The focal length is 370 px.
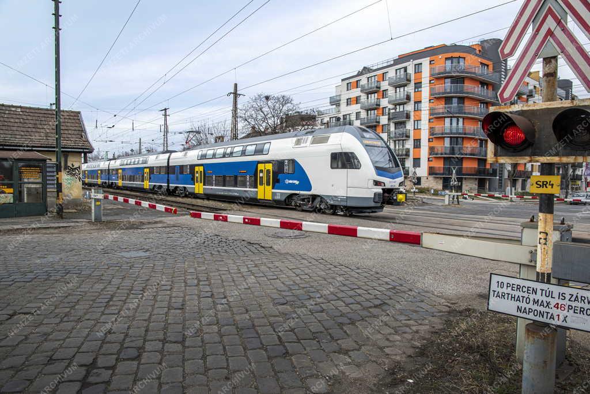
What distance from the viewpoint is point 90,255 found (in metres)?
7.21

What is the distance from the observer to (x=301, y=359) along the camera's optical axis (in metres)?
3.22

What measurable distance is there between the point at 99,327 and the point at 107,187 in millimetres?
42080

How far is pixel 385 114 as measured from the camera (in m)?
59.3

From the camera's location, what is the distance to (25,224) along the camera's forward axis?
39.3 feet

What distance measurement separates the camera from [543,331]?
240cm

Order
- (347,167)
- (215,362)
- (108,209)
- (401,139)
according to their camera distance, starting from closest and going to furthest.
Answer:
(215,362) < (347,167) < (108,209) < (401,139)

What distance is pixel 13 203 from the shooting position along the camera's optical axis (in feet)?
44.4

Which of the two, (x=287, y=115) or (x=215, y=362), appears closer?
(x=215, y=362)

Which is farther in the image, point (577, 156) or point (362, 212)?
point (362, 212)

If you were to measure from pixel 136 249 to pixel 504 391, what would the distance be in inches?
281

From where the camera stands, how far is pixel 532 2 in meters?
2.73

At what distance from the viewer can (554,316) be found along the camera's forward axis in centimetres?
234

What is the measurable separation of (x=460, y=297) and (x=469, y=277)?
118cm

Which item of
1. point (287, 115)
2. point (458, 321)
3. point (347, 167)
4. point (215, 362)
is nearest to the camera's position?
point (215, 362)

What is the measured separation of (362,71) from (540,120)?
216ft

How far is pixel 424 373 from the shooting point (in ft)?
9.89

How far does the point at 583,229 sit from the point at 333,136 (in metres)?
9.33

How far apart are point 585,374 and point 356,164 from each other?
11307 millimetres

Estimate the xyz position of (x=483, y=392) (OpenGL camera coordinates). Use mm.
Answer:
(1347, -1395, -2676)

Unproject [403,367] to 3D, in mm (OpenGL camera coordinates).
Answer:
(900, -1420, -3121)

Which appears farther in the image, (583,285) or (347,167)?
(347,167)

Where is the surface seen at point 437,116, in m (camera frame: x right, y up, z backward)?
(19.82, 11.21, -52.09)
